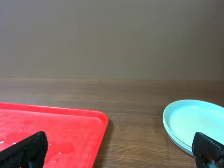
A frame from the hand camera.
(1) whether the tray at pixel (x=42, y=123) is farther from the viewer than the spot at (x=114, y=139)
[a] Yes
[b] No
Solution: [a]
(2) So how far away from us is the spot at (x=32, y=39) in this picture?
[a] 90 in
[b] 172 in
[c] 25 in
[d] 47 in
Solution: [c]
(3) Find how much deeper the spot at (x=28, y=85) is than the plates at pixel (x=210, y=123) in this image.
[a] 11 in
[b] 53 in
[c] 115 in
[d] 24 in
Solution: [a]
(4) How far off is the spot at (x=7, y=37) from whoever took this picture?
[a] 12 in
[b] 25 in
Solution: [b]
